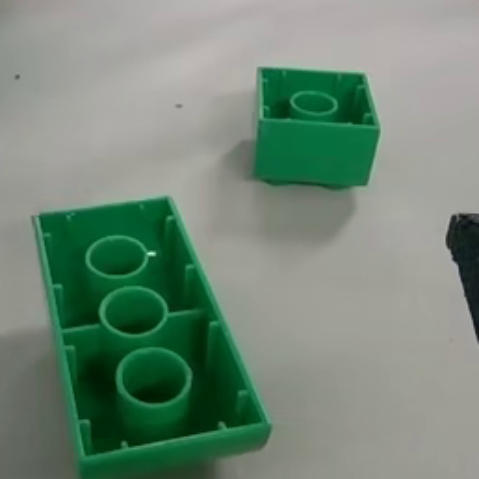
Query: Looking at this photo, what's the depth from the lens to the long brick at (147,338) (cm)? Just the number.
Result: 12.6
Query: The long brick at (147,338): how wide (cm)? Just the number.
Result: 2.9
